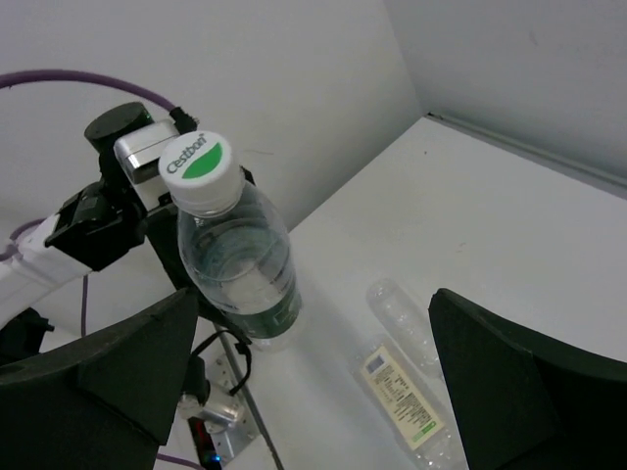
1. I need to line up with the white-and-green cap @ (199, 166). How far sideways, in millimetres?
48 to the left
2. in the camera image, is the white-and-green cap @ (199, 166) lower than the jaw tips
no
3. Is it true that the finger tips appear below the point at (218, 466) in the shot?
no
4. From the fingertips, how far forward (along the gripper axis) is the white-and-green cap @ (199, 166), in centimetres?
4.9
